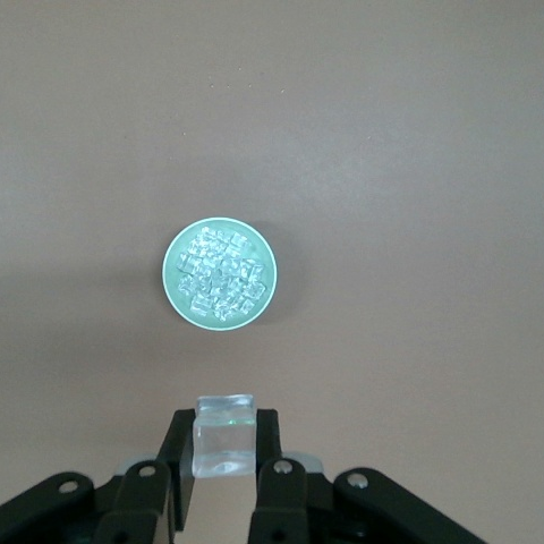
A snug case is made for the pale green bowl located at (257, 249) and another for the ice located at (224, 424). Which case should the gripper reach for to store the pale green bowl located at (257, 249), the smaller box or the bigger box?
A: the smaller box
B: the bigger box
B
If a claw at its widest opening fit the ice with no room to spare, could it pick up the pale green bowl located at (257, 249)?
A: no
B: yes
A
